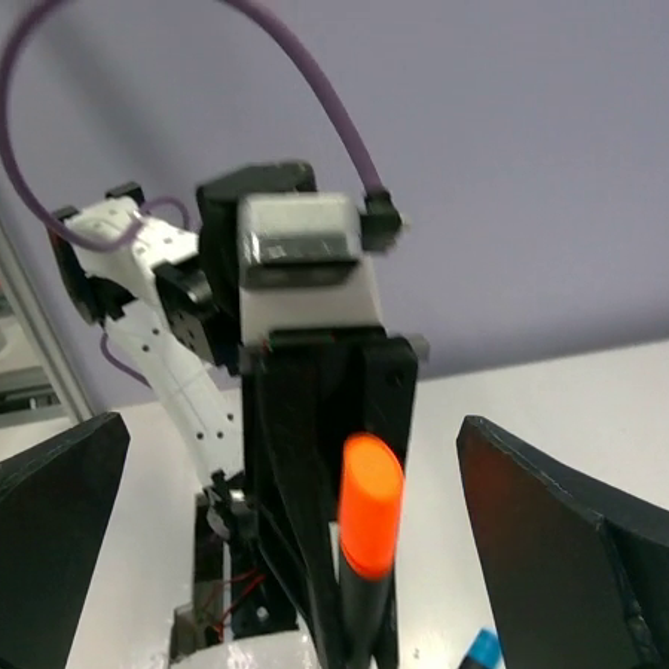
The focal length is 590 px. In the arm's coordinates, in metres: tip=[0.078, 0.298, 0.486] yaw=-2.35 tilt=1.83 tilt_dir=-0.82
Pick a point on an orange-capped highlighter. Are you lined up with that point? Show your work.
Orange-capped highlighter: at (373, 474)
Going straight down, the gripper lands at: (335, 651)
Error right in the picture ≈ 0.021 m
Error up in the picture ≈ 0.006 m
Picture right, in the arm's axes = (cos(yaw), sin(yaw)) = (cos(-2.35), sin(-2.35)) = (-0.703, -0.711)
Picture up, in the arm's axes = (-sin(yaw), cos(yaw)) = (0.711, -0.703)
Move = error right × picture right + error up × picture up = 0.021 × (-0.703, -0.711) + 0.006 × (0.711, -0.703) = (-0.010, -0.019) m
Goal = tip + move = (0.078, 0.298) + (-0.010, -0.019) = (0.068, 0.279) m
Distance to move = √((-0.010)² + (-0.019)²) = 0.021 m
Lined up (within 0.02 m)? 0.021 ≥ 0.02, so no
